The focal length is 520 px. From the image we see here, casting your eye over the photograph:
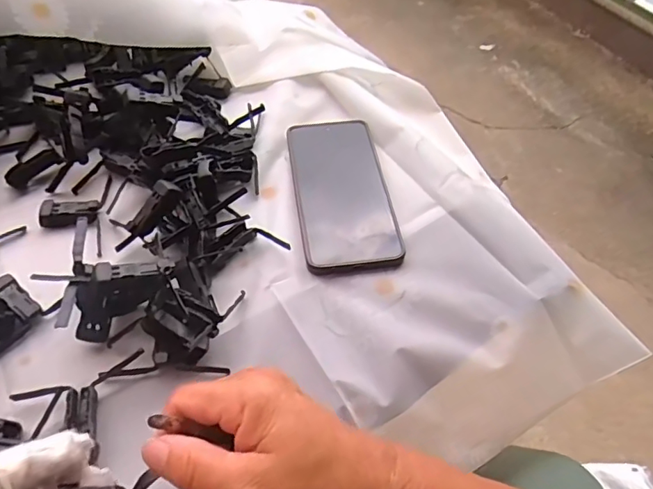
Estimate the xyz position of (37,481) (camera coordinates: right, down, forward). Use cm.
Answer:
(-12.1, 9.9, 21.4)

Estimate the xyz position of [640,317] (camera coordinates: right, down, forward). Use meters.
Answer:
(0.613, 0.143, 1.016)

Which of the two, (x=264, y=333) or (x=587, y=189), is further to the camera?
(x=587, y=189)

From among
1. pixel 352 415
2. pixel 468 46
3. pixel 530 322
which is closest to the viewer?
pixel 352 415

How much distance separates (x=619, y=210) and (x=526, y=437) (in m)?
0.62

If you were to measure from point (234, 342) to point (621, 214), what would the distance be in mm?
1118

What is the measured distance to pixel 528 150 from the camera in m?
1.32

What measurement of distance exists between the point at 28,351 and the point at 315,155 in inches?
10.76

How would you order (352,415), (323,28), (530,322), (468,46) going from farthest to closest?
1. (468,46)
2. (323,28)
3. (530,322)
4. (352,415)

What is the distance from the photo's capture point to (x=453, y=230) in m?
0.42

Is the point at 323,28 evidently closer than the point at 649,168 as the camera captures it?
Yes

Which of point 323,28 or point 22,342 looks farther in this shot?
point 323,28

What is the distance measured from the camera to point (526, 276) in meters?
0.38

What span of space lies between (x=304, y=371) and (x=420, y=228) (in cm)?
15.4

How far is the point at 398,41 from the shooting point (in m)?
1.72

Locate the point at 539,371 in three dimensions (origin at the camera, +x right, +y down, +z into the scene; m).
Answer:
(0.148, 0.088, 0.359)

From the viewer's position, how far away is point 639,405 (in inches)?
34.59

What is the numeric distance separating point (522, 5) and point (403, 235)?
173.3 cm

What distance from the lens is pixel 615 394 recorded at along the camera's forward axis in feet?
2.90

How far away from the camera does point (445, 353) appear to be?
35.6cm

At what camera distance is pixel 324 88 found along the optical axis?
1.723 feet

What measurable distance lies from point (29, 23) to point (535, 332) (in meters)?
0.50

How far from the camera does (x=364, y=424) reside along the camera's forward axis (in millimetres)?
329
